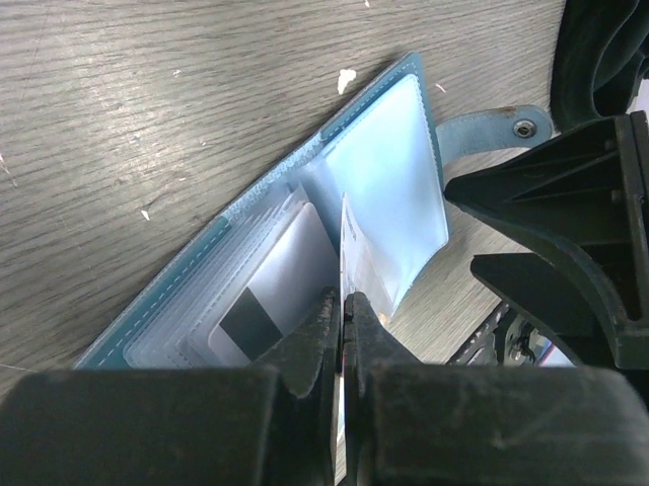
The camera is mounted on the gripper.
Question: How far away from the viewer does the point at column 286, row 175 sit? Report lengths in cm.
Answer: 14.1 centimetres

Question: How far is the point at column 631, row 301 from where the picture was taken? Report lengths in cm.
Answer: 12.2 centimetres

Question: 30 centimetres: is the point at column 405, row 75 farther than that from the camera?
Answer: no

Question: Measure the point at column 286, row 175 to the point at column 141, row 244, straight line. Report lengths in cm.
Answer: 4.8 centimetres

